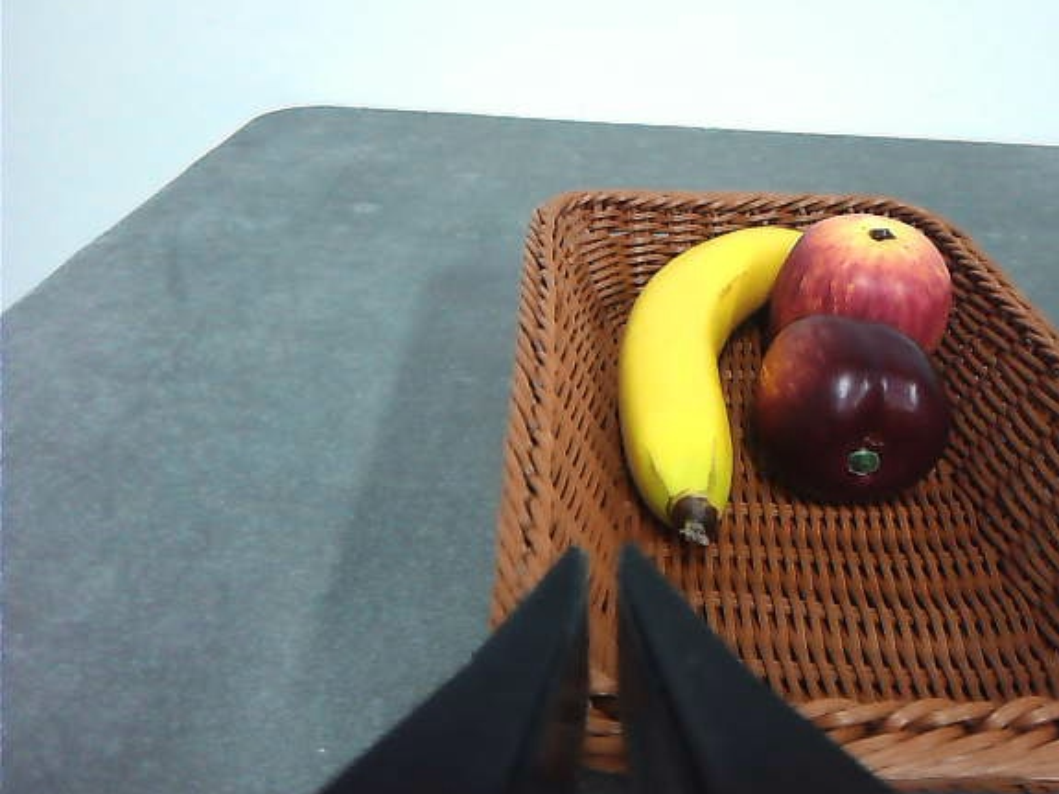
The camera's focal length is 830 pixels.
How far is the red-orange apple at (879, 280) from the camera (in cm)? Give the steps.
Actual span ≈ 6.5 cm
Endpoints: (781, 268), (953, 289)
Span in pixels = sqrt((953 - 781)^2 + (289 - 268)^2) = 173 px
Depth = focal length * actual span / span in pixels = 830 * 6.5 / 173 = 31.2 cm
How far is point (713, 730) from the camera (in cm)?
7.6
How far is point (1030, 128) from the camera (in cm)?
69.6
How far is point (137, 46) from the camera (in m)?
0.664
